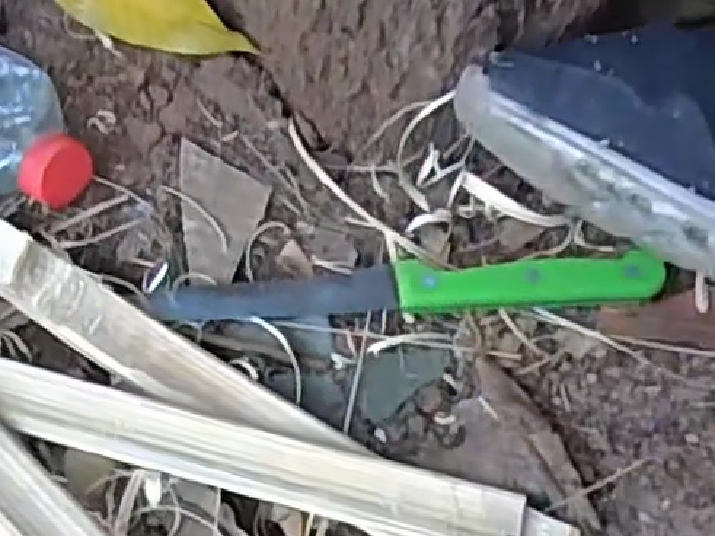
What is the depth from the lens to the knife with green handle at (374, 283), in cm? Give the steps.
Edges: (142, 299), (668, 277)
Real span parallel to the image plane ≈ 22.9 cm
Span in pixels = sqrt((668 - 142)^2 + (299 - 277)^2) = 526 px
Focal length ≈ 970 px
Depth = focal length * real span / span in pixels = 970 * 22.9 / 526 = 42.2 cm
